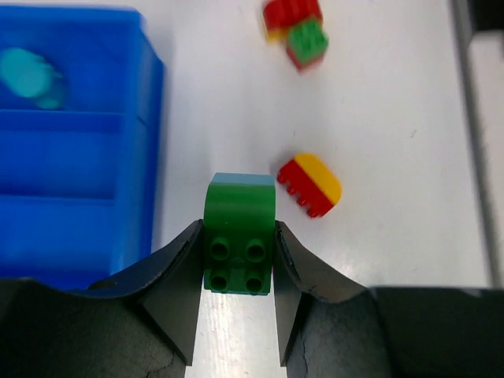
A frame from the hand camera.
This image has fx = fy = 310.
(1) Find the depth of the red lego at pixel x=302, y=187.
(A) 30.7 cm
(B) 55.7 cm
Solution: (A) 30.7 cm
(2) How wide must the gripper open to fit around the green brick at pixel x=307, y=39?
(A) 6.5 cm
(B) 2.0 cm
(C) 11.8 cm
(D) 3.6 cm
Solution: (D) 3.6 cm
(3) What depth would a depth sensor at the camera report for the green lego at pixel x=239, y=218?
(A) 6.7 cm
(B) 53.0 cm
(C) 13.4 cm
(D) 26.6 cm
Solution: (C) 13.4 cm
